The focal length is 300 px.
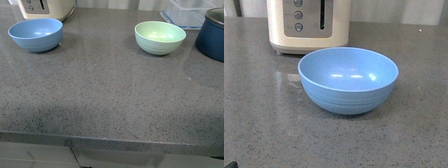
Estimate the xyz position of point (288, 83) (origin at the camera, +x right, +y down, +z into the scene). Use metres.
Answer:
(-0.078, -0.001, 0.489)

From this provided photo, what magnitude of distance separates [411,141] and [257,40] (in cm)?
43.1

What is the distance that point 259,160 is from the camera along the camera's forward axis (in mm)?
323

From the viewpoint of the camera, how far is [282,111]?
0.41 meters

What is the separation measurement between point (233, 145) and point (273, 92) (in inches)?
5.18

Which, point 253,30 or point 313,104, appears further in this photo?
point 253,30

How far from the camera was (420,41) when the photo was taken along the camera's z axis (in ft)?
2.29

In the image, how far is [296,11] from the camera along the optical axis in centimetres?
53.7

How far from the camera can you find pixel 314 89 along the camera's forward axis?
378 millimetres

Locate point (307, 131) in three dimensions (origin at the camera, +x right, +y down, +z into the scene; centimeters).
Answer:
(-3.7, 6.1, 37.7)

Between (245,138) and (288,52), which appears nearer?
(245,138)

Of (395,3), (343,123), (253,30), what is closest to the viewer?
(343,123)

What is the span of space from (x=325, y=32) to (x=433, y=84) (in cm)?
21.5

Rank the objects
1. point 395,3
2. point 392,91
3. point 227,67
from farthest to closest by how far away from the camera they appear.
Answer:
1. point 395,3
2. point 227,67
3. point 392,91

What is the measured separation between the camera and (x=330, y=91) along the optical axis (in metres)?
0.37

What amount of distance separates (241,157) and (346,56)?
0.783 feet

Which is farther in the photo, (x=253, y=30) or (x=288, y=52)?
(x=253, y=30)

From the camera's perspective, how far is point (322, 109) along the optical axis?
0.42m

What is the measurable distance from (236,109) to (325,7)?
0.797 feet

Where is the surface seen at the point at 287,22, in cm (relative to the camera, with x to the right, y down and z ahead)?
(-8.7, -11.0, 54.6)

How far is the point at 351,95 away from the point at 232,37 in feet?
1.34

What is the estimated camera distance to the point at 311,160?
0.33 m

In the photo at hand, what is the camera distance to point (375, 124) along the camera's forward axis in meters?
0.40
